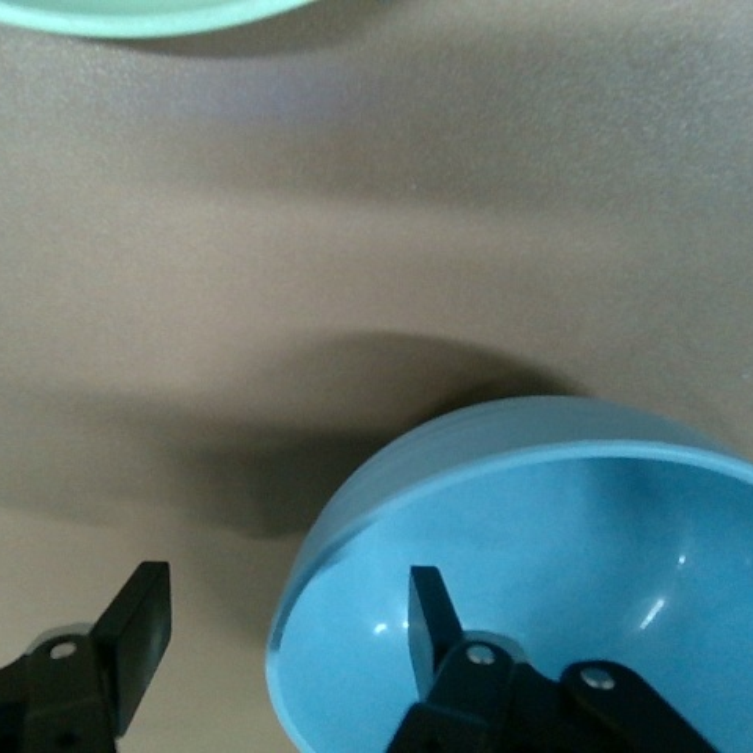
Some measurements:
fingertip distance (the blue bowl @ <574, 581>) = 0.096 m
